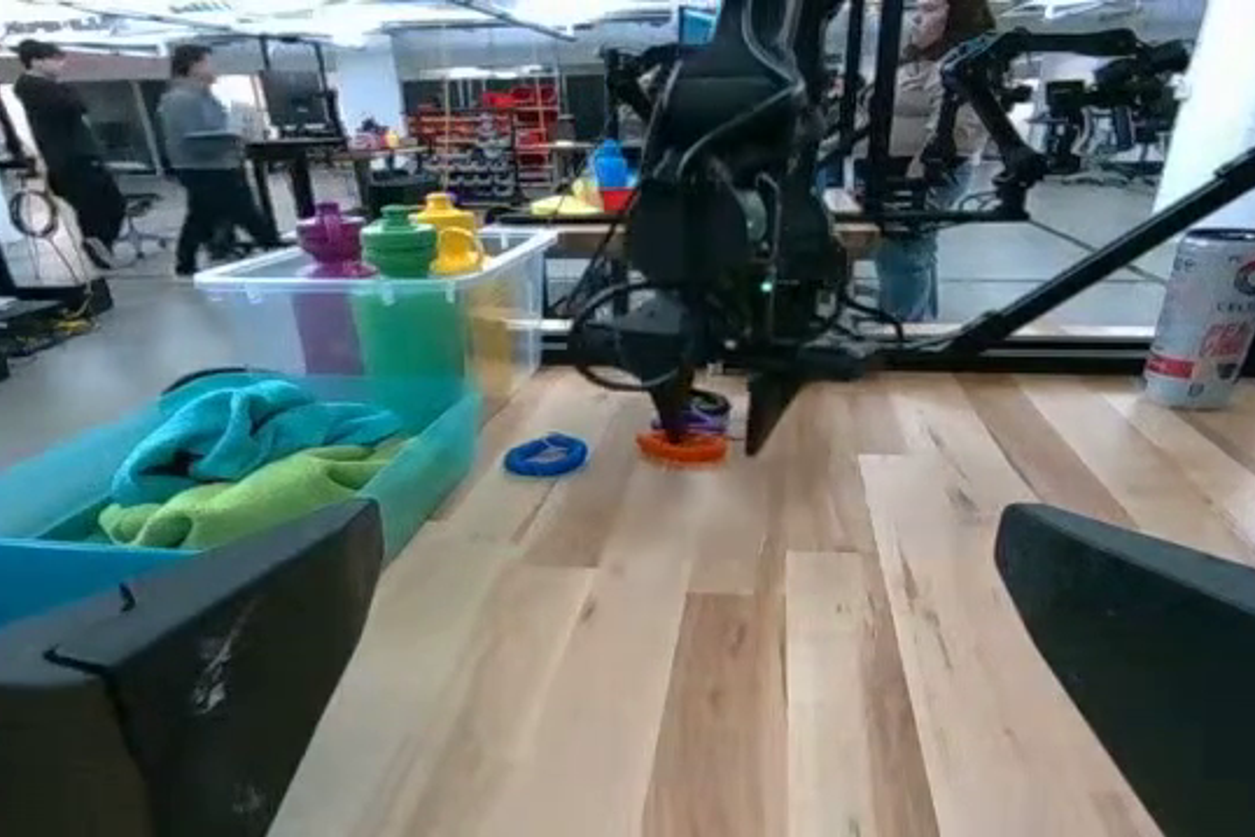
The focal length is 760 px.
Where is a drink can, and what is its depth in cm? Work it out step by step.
Pixel: (1209, 315)
Edge pixels: (1183, 406), (1236, 230)
Apparent size = √((1236 − 1183)² + (406 − 230)²) = 184 px
Physical size ≈ 14.9 cm
Distance = focal length × physical size ÷ apparent size = 760 × 14.9 ÷ 184 = 61.5 cm
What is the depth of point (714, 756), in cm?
31.3
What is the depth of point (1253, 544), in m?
0.455
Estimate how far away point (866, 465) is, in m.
0.559
